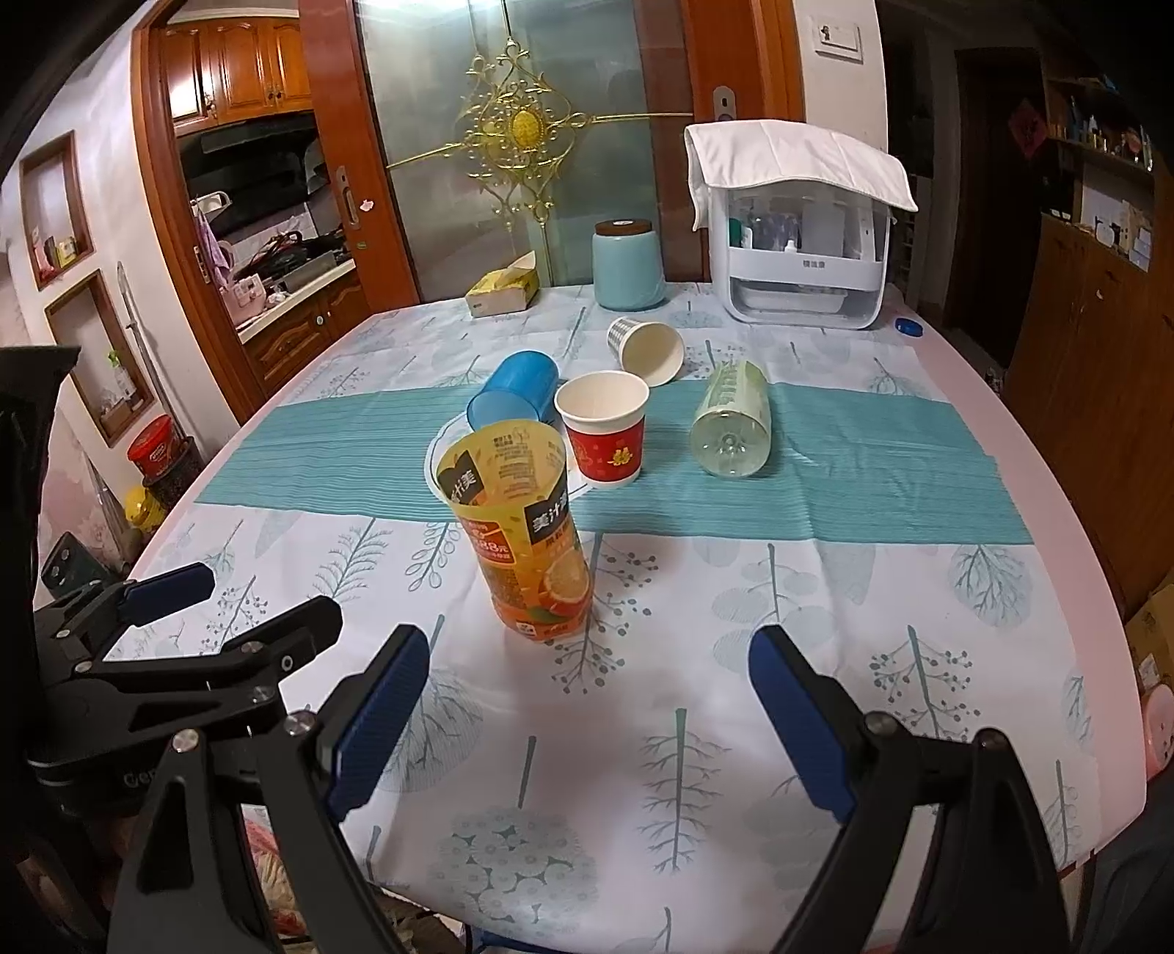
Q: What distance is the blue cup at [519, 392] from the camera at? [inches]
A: The camera is 15.0 inches from the blue cup at [519, 392].
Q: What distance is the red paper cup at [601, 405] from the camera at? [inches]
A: The camera is 13.1 inches from the red paper cup at [601, 405].
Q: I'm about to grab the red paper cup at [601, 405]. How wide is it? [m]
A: I'd estimate 0.059 metres.
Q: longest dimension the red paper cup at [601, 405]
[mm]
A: Roughly 91 millimetres at its longest.
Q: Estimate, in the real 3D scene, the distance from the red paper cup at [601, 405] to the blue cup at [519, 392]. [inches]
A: ~3.4 inches
